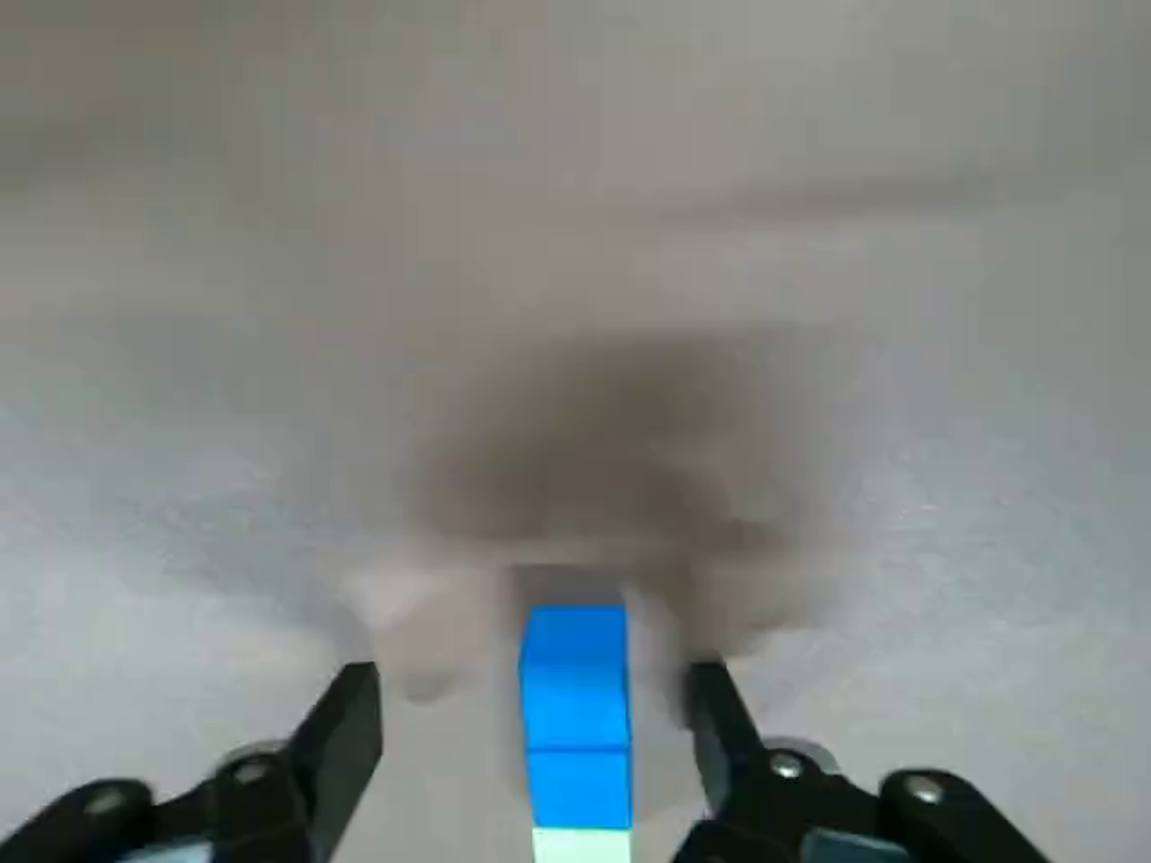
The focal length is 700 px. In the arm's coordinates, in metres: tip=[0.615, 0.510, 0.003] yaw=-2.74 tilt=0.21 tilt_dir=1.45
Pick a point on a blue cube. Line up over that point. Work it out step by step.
Blue cube: pixel (578, 694)
Spot straight below the gripper: (539, 678)
Offset right in the picture ≈ 0.012 m
Offset up in the picture ≈ 0.019 m (as if seen from straight overhead; perspective puts the point's pixel below the landing spot)
Picture right, in the arm's axes = (cos(yaw), sin(yaw)) = (cos(-2.74), sin(-2.74)) = (-0.920, -0.391)
Picture up, in the arm's axes = (-sin(yaw), cos(yaw)) = (0.391, -0.920)
Move = offset right · picture right + offset up · picture up = 0.012 · (-0.920, -0.391) + 0.019 · (0.391, -0.920) = (-0.004, -0.022) m
Target = tip + move = (0.615, 0.510) + (-0.004, -0.022) = (0.611, 0.488) m
Distance to move = √((-0.004)² + (-0.022)²) = 0.022 m
Already lined up (within 0.02 m)? 0.022 ≥ 0.02, so no
